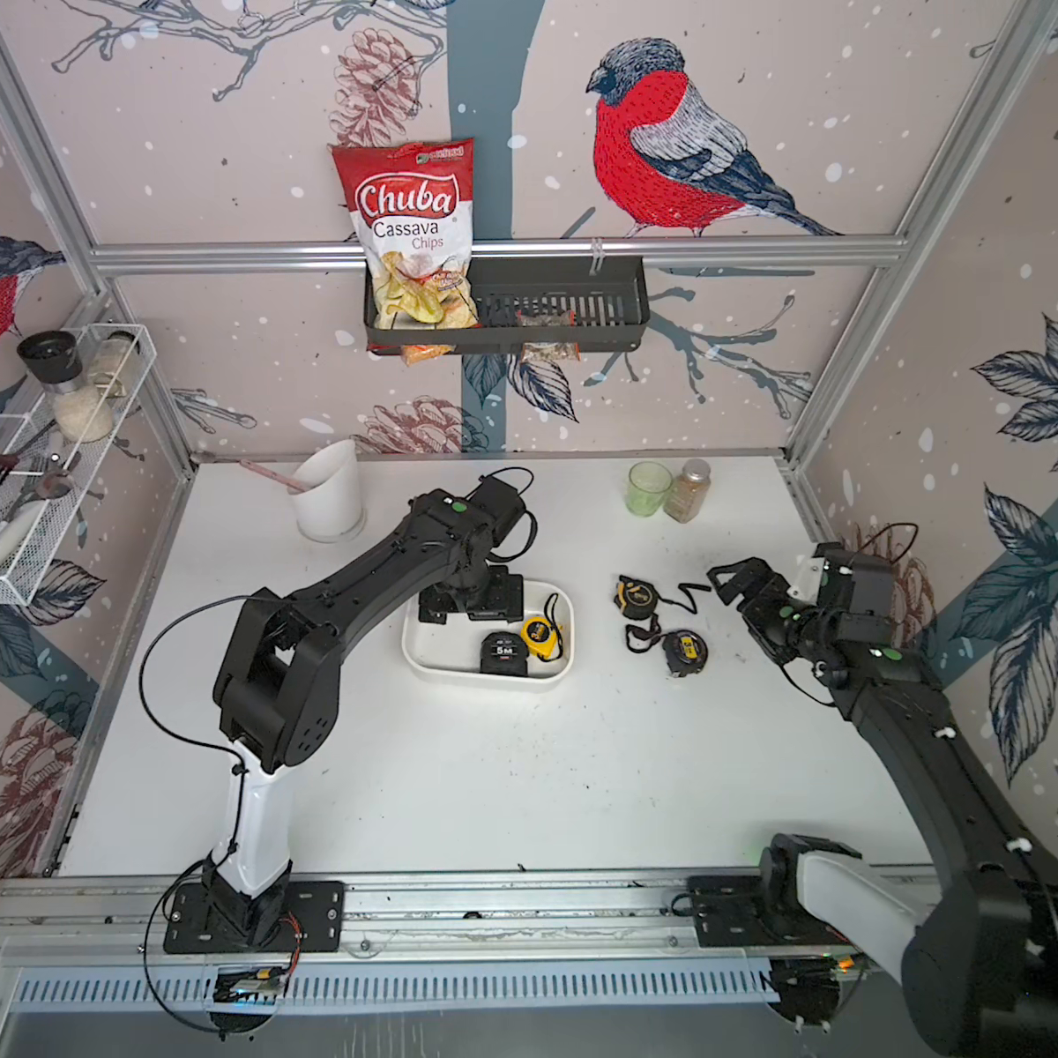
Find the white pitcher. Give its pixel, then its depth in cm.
(331, 510), 104.4 cm
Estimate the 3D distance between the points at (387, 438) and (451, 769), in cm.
64.1
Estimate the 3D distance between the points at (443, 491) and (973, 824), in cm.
51.1
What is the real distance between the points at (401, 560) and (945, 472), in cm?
79.7
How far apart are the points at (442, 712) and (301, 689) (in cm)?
45.2
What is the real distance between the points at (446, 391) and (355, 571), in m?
0.676
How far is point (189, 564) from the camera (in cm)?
109.2
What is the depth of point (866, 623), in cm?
62.9
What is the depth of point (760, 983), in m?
0.709
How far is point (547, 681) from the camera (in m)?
0.875
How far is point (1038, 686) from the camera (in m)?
0.765
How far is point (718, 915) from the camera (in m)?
0.741
